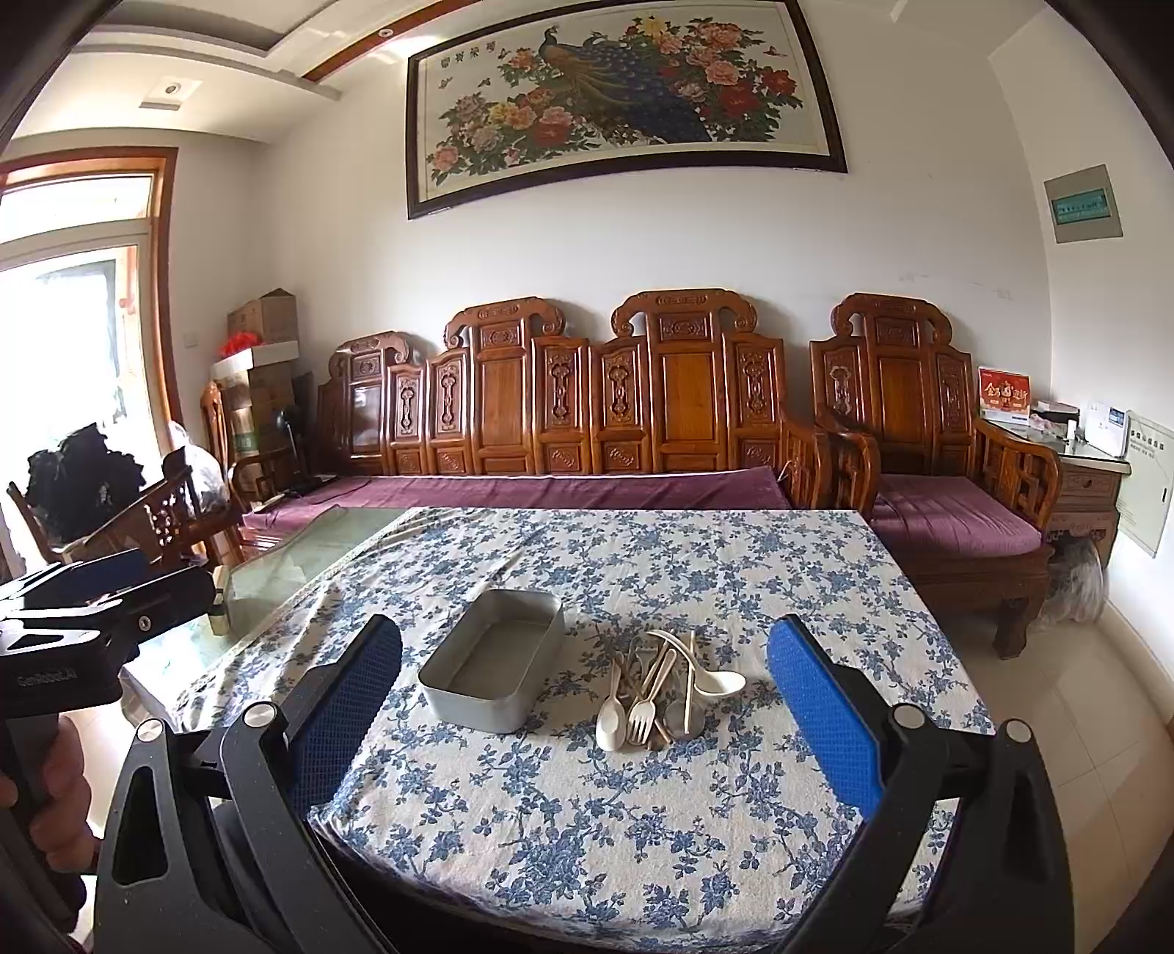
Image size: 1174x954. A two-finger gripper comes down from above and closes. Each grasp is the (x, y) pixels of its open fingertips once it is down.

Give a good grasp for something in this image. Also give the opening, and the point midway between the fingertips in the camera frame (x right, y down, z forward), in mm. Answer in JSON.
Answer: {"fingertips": [[679, 672], [751, 689]], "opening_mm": 89, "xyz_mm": [149, 212, 473]}

